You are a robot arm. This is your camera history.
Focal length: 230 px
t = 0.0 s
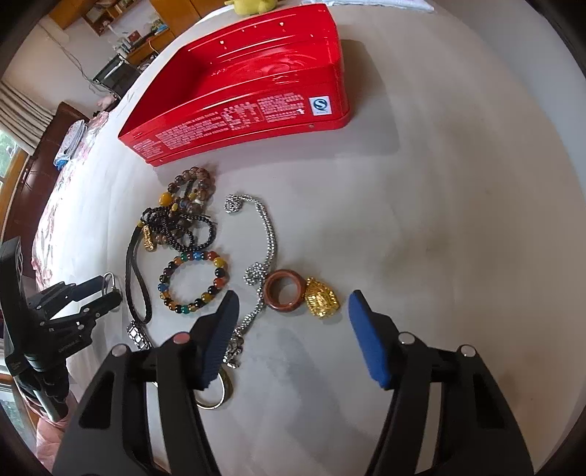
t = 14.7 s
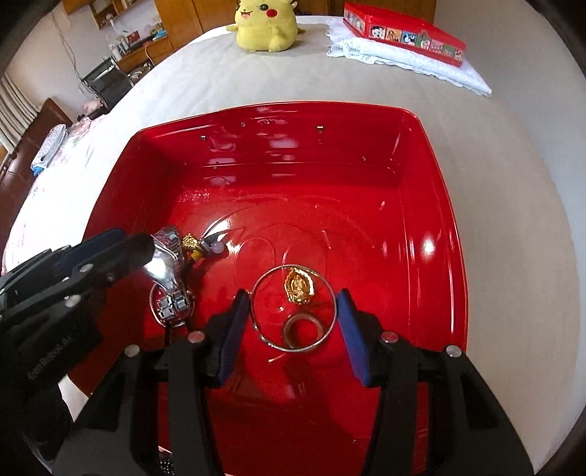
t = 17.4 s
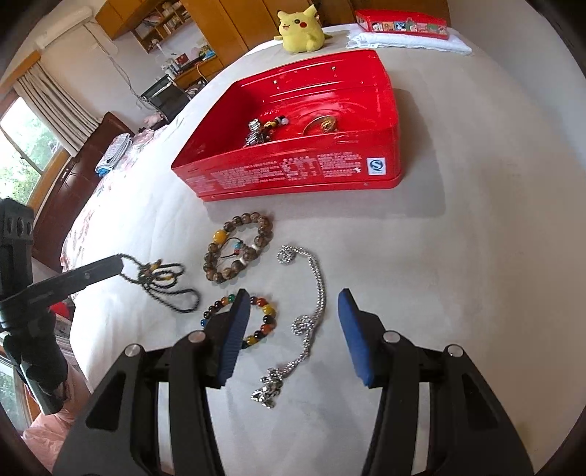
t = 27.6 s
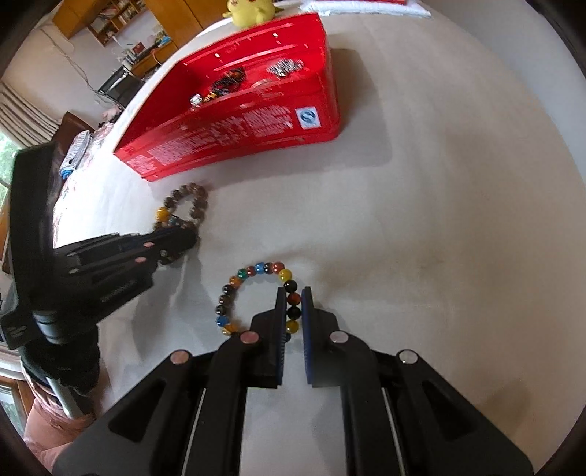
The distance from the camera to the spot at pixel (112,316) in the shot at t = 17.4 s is 0.254 metres.
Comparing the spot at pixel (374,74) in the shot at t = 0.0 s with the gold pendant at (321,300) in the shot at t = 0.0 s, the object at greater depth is the spot at pixel (374,74) in the shot at t = 0.0 s.
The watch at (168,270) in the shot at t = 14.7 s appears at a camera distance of 0.154 metres.
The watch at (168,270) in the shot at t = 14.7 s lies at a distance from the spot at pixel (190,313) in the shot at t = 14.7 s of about 0.038 metres.
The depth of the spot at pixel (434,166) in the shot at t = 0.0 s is 0.150 metres.
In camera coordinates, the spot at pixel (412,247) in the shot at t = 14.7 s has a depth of 0.151 metres.
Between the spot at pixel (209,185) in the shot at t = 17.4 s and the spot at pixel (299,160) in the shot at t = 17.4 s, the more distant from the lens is the spot at pixel (209,185) in the shot at t = 17.4 s.
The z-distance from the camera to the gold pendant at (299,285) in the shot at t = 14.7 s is 0.153 metres.
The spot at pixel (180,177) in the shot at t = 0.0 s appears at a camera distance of 0.204 metres.
